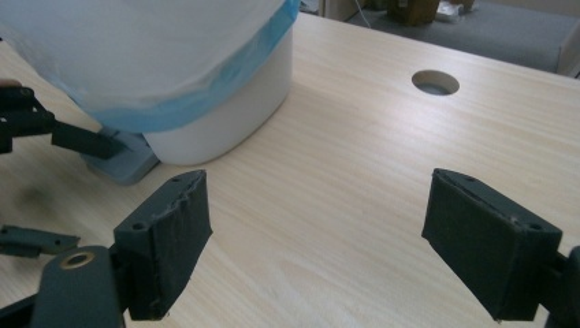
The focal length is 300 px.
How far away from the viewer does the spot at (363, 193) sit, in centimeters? 23.2 cm
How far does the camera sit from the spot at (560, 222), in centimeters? 21.2 cm
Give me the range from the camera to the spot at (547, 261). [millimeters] 61 mm
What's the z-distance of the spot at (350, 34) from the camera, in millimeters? 401 mm
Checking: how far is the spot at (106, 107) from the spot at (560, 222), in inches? 12.7 in
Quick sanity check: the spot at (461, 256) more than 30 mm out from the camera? yes
